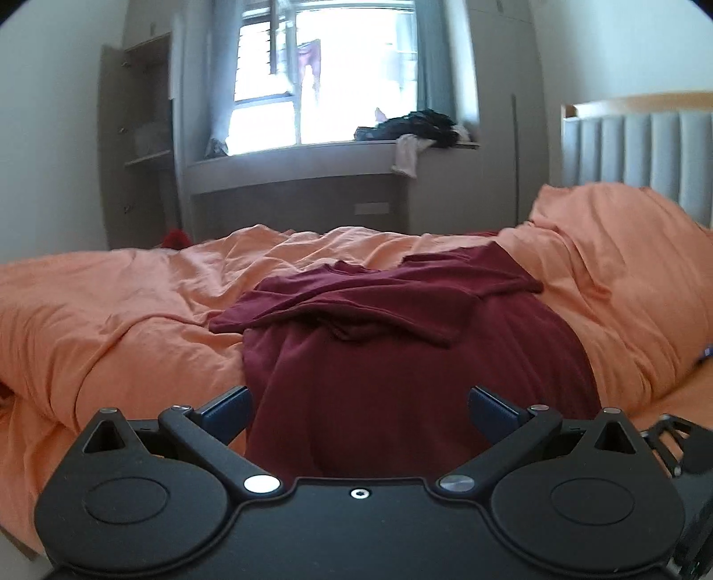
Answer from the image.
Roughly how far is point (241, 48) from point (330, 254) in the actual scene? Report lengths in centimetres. Around 251.0 cm.
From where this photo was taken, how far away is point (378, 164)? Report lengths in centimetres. Roughly 184.9 cm.
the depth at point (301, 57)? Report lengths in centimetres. I'd say 222.8 cm.
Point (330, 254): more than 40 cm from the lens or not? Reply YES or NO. YES
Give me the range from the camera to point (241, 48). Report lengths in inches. Estimated at 77.5 in.
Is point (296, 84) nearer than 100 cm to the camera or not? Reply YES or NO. NO
